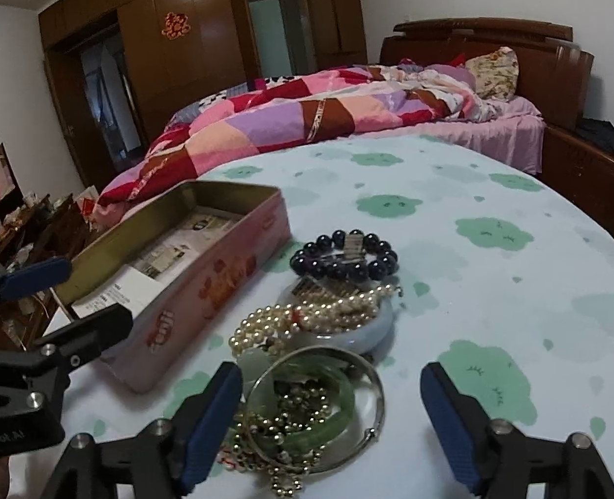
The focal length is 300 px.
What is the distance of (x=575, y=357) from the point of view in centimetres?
11.7

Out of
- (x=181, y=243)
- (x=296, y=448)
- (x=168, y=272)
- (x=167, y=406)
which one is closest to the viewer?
(x=296, y=448)

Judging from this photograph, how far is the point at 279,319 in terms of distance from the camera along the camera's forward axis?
6.02 inches

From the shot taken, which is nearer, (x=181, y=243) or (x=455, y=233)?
(x=455, y=233)

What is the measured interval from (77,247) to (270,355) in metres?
2.371

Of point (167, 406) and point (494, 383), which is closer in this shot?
point (494, 383)

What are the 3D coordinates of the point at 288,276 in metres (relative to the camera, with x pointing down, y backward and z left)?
(0.021, -0.235, 0.014)

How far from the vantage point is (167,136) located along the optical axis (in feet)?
4.454

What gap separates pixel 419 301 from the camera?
18.9cm

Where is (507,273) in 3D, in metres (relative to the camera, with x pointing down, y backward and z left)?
(0.014, -0.189, -0.150)

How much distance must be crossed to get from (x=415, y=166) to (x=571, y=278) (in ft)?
0.772

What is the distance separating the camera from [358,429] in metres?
0.127

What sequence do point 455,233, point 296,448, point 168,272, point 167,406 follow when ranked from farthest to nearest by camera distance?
point 168,272
point 455,233
point 167,406
point 296,448

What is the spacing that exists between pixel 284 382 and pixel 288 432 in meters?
0.028

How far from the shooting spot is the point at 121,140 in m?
3.977

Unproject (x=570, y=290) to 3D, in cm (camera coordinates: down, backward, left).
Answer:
(2.3, -15.7, -19.3)

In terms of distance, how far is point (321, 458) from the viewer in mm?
116

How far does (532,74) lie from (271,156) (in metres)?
1.638

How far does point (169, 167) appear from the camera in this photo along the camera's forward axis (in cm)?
88.7

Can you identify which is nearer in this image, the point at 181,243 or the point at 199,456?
the point at 199,456

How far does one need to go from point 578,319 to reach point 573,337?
1.9 centimetres

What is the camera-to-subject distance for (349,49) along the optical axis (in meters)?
2.983

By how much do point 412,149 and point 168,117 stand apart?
3.254m
